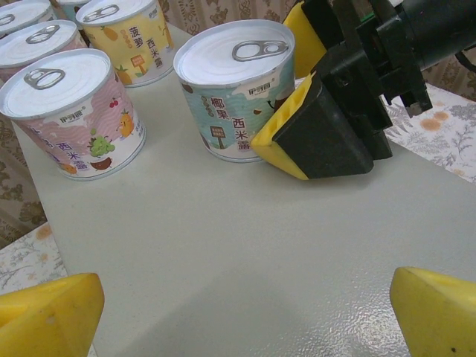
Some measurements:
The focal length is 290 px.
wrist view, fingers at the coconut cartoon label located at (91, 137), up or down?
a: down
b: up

b

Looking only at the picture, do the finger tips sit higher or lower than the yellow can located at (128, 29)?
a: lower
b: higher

a

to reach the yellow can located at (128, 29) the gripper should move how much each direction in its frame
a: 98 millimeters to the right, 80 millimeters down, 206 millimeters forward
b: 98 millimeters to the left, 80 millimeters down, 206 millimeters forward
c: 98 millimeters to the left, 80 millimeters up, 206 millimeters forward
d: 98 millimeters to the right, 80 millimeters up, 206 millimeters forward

c

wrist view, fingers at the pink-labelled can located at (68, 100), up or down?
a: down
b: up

b

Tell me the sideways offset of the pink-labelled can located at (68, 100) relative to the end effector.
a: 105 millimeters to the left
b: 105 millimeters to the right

a

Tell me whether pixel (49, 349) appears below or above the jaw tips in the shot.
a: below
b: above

a

